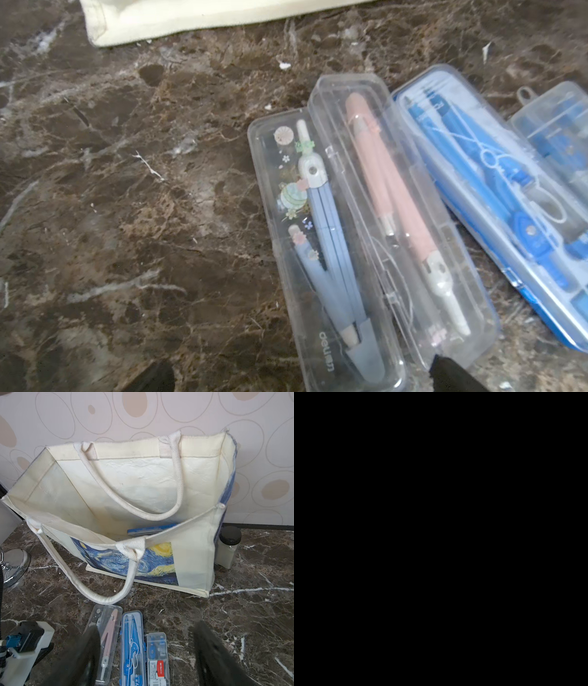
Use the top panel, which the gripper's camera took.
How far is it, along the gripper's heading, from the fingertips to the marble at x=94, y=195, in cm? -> roughly 7.5 cm
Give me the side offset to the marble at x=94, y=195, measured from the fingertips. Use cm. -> 11.7 cm to the left
